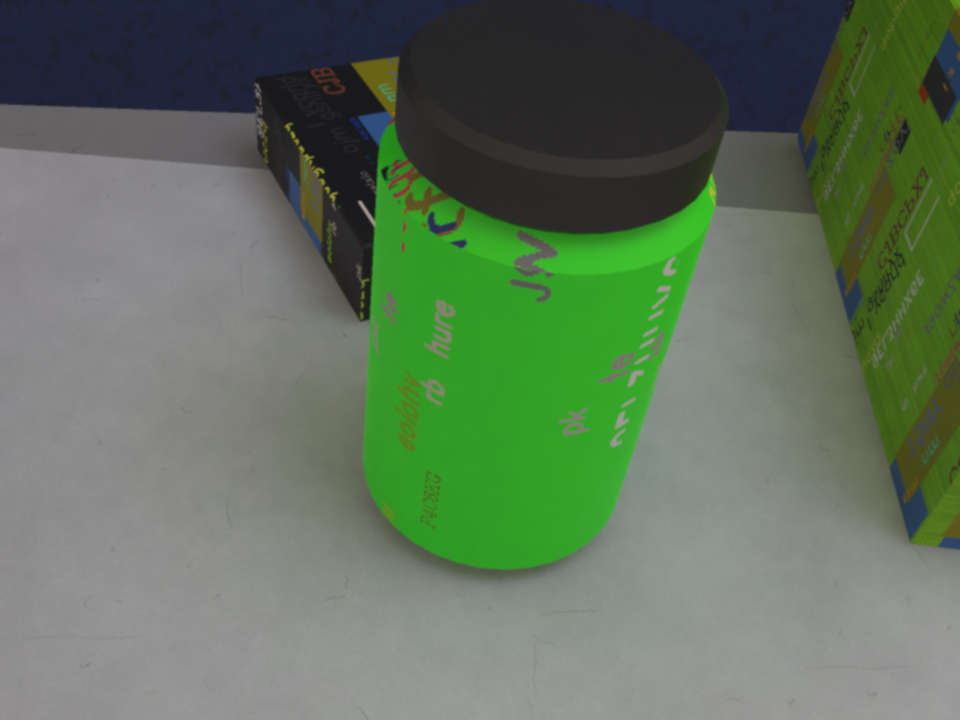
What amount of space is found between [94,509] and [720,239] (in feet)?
0.699

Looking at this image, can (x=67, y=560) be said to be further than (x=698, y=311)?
No

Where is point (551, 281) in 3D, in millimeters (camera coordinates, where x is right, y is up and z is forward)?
(12, 13, 176)

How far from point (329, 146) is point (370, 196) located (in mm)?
27

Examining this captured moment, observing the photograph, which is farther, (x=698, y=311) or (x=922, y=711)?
(x=698, y=311)

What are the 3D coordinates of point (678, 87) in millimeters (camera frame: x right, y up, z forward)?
(35, 48, 184)

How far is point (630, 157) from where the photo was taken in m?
0.166

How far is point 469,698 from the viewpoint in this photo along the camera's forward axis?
220mm

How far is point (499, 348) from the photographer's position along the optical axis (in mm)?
189

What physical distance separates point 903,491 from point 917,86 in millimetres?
115

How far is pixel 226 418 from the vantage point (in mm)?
267

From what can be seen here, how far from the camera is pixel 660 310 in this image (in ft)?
0.632

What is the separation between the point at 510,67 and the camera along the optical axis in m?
0.183

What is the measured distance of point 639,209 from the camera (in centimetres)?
17.2

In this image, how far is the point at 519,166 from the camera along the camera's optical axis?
0.540 ft

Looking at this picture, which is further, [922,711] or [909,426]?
[909,426]

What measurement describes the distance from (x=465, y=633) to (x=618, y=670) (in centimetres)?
3.5
